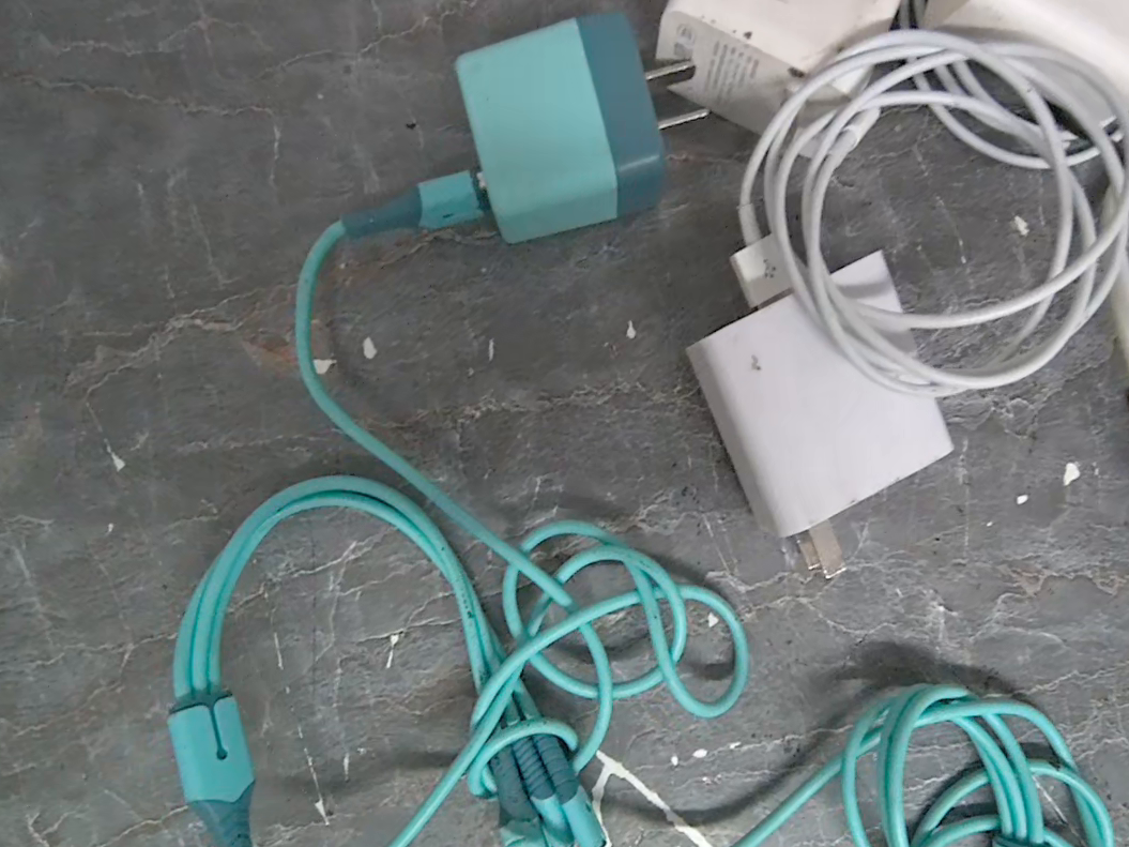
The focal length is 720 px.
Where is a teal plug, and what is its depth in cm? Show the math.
Position in the image: (555, 136)
Edges: (477, 147), (652, 105)
Apparent size = sqrt((652 - 477)**2 + (147 - 105)**2) = 180 px
True size ~ 4.5 cm
Depth = focal length * true size / apparent size = 720 * 4.5 / 180 = 18.0 cm
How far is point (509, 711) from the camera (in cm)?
18.8
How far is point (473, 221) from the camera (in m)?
0.203
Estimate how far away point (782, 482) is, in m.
0.176
